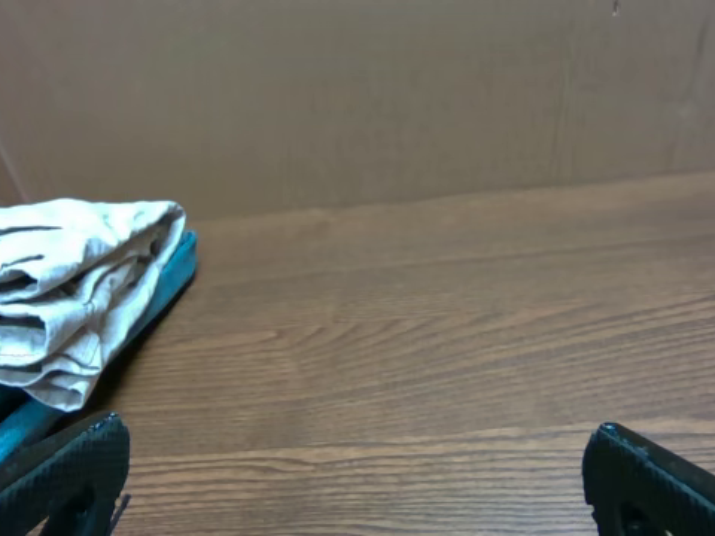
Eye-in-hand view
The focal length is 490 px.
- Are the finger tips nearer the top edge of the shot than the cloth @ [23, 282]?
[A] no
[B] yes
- A
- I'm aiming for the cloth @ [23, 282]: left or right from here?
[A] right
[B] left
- B
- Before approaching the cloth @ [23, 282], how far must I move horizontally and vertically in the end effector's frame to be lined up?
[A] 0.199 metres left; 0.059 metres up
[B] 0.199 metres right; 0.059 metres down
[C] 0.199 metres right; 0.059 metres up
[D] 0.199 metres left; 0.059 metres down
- D
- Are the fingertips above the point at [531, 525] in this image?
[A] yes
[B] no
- A
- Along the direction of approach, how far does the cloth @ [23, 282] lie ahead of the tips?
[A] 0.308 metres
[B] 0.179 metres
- B
